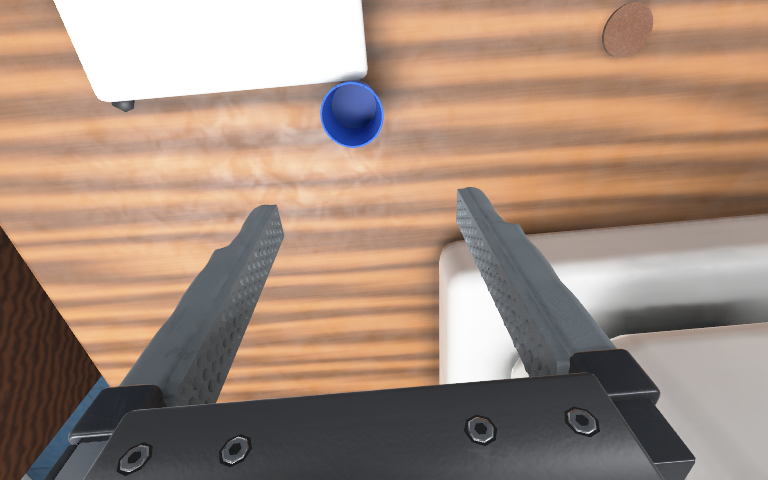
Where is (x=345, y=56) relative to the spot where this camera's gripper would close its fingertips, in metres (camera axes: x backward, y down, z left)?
(-0.215, -0.181, 0.034)

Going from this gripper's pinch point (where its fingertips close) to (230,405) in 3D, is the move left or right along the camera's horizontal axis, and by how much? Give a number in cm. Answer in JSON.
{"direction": "left", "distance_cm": 1.9}

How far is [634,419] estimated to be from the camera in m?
0.065

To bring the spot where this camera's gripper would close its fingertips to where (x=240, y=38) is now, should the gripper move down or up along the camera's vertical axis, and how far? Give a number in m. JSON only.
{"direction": "up", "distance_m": 0.194}

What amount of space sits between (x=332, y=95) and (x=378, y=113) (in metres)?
0.060

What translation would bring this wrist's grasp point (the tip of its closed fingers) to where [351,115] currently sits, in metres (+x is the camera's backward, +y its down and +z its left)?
(-0.284, -0.143, 0.033)

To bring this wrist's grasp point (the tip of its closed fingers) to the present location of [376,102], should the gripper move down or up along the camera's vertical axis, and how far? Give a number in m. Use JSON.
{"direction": "up", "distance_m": 0.152}

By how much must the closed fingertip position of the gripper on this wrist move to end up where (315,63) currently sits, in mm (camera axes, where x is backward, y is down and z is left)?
(-217, -175, 66)

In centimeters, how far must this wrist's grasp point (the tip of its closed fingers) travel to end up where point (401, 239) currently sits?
38.7

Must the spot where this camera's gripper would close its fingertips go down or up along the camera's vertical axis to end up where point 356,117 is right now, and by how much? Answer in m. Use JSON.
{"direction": "up", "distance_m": 0.141}

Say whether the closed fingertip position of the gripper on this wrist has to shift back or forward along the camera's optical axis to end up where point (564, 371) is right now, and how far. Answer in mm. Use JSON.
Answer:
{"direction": "back", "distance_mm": 90}

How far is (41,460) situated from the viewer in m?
2.006

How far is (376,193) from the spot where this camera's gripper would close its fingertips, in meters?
0.351

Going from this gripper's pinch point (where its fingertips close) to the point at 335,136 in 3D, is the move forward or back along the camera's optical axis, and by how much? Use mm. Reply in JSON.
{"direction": "forward", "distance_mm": 242}

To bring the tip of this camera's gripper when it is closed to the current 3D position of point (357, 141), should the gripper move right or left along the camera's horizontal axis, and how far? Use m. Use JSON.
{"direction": "left", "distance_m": 0.023}

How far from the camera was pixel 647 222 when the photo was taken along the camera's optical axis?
0.556 m

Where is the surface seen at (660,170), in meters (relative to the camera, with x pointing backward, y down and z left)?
(-0.515, -0.099, -0.393)

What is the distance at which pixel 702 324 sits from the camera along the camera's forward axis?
50.1 cm

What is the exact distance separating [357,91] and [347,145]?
0.082m

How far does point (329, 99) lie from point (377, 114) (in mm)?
58
